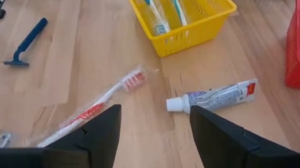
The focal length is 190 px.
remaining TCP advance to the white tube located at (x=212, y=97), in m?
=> 0.092
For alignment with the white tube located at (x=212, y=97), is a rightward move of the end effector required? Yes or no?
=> Yes
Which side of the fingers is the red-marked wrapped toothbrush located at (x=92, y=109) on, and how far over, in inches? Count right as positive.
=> -2.9
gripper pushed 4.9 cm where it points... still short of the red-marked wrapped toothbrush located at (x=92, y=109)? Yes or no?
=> Yes
